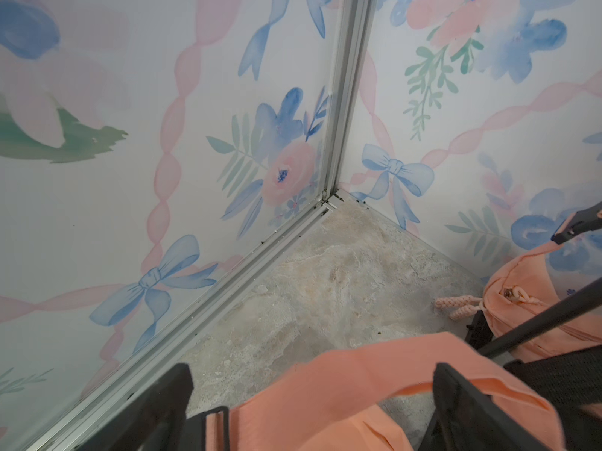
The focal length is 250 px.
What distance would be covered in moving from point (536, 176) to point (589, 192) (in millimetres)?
56

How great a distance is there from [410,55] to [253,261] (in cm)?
40.2

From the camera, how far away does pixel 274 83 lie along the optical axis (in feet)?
1.085

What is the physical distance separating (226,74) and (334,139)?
10.27 inches

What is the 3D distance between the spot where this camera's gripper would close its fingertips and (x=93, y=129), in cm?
23.6

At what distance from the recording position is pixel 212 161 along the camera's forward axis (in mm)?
317

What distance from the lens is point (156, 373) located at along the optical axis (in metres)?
0.344

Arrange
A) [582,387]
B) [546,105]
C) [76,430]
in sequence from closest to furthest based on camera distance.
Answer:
[582,387] → [546,105] → [76,430]

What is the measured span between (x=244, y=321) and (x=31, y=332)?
220mm

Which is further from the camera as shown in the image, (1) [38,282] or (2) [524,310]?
(2) [524,310]

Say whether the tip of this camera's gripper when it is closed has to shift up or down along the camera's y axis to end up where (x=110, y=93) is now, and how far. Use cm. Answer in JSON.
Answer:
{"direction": "up", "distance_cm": 14.7}

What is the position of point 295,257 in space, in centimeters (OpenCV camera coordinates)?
(-0.9, 5.4, 45.1)

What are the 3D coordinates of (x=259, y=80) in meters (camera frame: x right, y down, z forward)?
(-0.049, -0.163, 0.309)

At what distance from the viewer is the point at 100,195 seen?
0.236 meters

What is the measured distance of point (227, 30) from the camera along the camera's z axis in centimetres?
24.9

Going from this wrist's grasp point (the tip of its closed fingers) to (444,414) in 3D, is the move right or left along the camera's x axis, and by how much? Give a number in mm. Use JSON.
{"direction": "right", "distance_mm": 44}

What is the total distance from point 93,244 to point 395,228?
464mm

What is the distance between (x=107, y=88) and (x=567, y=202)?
0.523 metres

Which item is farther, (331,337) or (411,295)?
(411,295)

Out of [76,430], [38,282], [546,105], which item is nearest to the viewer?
[38,282]

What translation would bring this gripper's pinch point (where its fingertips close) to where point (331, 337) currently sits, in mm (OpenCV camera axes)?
(41, 105, 278)

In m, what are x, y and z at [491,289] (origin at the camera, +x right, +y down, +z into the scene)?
(0.255, 0.080, 0.322)

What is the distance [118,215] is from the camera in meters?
0.259

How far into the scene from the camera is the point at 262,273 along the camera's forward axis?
43.4cm

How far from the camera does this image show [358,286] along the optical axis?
16.62 inches

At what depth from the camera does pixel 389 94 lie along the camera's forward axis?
40.6 centimetres

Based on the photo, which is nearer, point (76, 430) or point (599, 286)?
point (599, 286)
